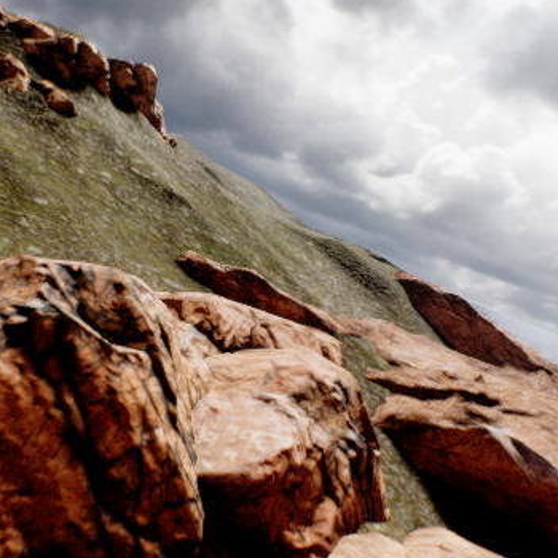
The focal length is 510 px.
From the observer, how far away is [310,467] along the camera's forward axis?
2467 centimetres

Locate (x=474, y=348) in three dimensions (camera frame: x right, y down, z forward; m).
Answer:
(29.77, 10.74, 83.14)

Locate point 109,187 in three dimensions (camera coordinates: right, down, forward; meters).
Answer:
(-17.09, -9.13, 49.15)

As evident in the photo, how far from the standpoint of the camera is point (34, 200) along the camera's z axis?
3660 centimetres

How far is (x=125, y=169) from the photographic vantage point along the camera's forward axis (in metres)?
54.7

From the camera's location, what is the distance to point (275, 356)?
111 ft

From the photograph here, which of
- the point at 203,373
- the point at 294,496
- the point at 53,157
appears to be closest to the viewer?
the point at 294,496

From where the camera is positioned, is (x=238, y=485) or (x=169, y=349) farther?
(x=169, y=349)

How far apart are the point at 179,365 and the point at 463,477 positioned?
25.9 meters

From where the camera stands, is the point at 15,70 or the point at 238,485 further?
the point at 15,70

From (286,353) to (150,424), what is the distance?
15345 mm

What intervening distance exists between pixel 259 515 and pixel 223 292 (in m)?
26.7

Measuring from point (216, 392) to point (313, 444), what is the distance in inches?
238

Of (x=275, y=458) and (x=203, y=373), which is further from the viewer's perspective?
(x=203, y=373)

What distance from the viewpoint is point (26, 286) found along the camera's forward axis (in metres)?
19.5

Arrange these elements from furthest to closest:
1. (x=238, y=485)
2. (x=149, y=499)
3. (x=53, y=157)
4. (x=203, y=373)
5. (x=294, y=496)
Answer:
(x=53, y=157), (x=203, y=373), (x=294, y=496), (x=238, y=485), (x=149, y=499)

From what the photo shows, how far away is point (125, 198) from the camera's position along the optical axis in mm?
49579

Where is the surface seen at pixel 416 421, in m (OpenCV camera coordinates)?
(10.57, 11.22, 41.71)

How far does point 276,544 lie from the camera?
73.5 ft

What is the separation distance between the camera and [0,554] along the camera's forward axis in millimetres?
15227

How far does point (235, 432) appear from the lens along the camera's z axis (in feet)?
80.8

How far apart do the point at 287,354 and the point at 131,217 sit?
22.8 meters

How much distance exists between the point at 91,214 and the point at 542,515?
41845 mm
